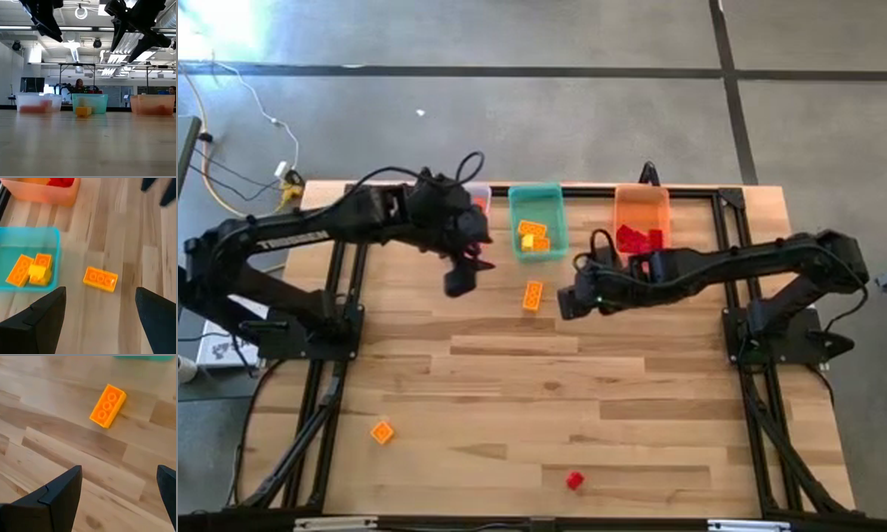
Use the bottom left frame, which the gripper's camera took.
1. I need to point straight at the block @ (107, 406). How much left/right, how much up/down?
(a) 0.009 metres to the left and 0.023 metres down (b) 0.009 metres to the left and 0.023 metres up
b
2. Along the gripper's forward direction, how far do the fingertips have left to the block @ (107, 406)?
(a) 0.171 metres (b) 0.366 metres (c) 0.250 metres
a
